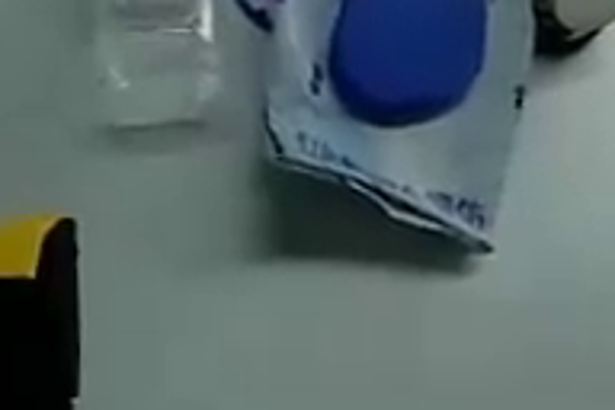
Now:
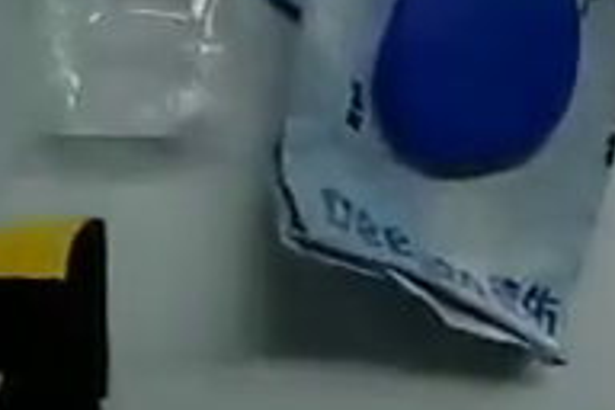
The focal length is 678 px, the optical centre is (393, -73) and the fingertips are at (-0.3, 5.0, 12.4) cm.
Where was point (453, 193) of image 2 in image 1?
[395, 137]
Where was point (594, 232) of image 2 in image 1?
[510, 157]
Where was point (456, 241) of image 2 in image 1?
[401, 170]
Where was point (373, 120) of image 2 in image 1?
[330, 89]
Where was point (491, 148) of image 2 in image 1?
[421, 103]
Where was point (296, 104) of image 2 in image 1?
[273, 82]
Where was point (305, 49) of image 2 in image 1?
[278, 48]
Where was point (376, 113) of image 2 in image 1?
[332, 85]
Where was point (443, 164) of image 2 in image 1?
[386, 117]
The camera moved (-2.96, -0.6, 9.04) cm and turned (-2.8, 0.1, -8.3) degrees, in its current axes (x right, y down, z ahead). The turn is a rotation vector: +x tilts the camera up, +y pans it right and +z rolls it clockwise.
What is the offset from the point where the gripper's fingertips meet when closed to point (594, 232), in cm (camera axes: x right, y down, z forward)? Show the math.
Match in image 1: (510, 157)
Lens distortion: too large to triangulate
Depth ≈ 20.4 cm
Right of the camera ≈ 6.7 cm
Down from the camera ≈ 10.2 cm
Offset = (right, down, depth) − fingertips = (6.7, 10.2, 20.4) − (-0.3, 5.0, 12.4) = (7.0, 5.2, 8.0) cm
Would closing now pinch that exact spot? no
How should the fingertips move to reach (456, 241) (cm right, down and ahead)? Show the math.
Match in image 1: (401, 170)
Lens distortion: too large to triangulate
Depth ≈ 18.4 cm
Right of the camera ≈ 1.8 cm
Down from the camera ≈ 9.3 cm
Offset = (right, down, depth) − fingertips = (1.8, 9.3, 18.4) − (-0.3, 5.0, 12.4) = (2.1, 4.3, 6.0) cm
Would closing now pinch that exact spot? no
